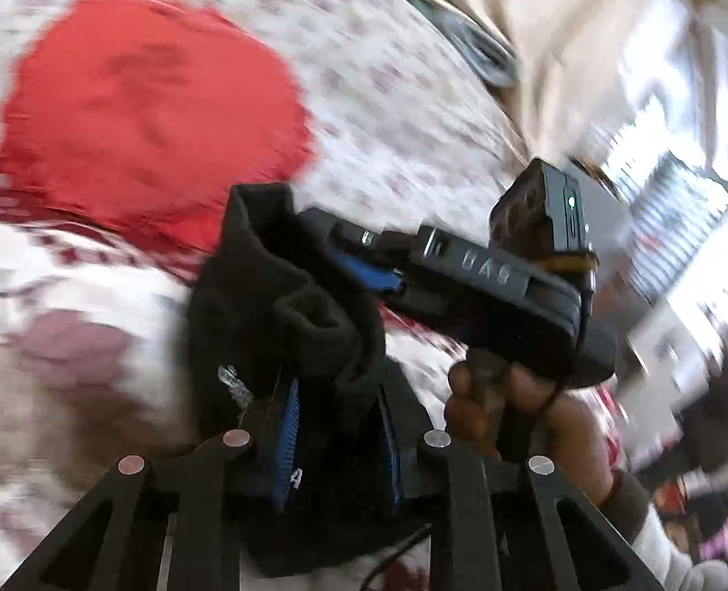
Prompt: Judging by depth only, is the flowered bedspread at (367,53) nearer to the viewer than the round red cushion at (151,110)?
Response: Nope

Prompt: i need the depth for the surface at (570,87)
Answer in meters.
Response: Approximately 0.824 meters

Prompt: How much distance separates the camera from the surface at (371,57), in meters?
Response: Approximately 0.531 meters

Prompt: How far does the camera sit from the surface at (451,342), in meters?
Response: Approximately 0.616 meters

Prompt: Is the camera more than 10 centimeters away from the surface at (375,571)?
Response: Yep

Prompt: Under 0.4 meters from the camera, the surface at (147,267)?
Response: Yep

